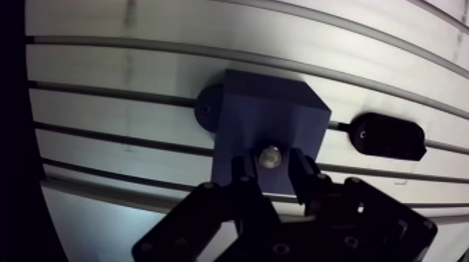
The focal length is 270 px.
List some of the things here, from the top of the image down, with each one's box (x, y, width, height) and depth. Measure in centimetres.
1. blue box: [211, 70, 120, 124], 17.4 cm
2. black plastic part: [194, 84, 29, 49], 23.6 cm
3. black plastic part: [348, 113, 78, 48], 24.3 cm
4. silver metal knob: [259, 146, 23, 23], 17.8 cm

